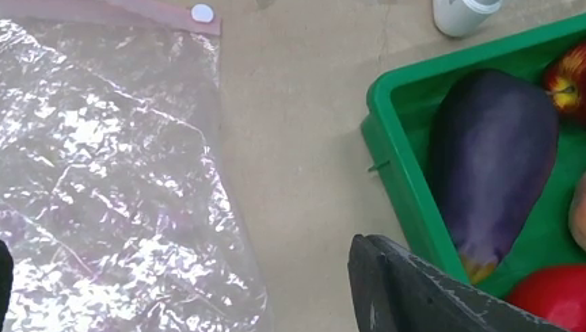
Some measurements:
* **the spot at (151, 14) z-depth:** 0.401 m
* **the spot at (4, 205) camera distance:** 0.347 m
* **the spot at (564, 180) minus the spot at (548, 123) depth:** 0.065 m
